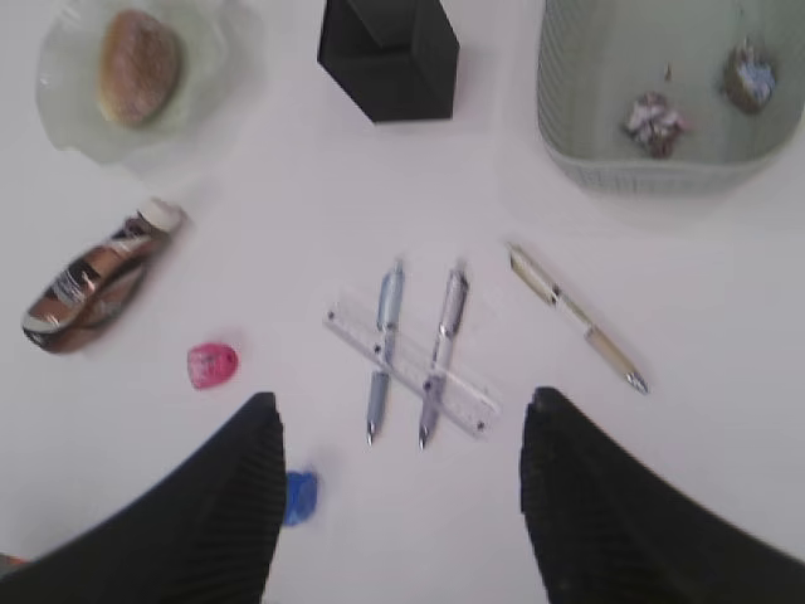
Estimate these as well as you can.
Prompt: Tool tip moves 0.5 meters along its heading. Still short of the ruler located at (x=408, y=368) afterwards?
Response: No

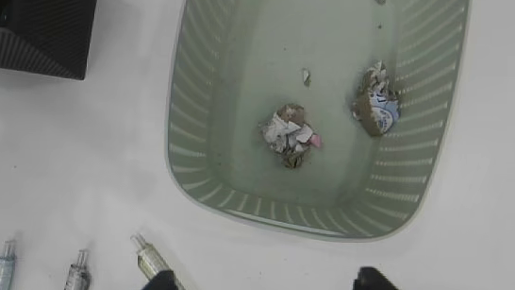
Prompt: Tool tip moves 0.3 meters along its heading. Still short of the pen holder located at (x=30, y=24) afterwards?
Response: No

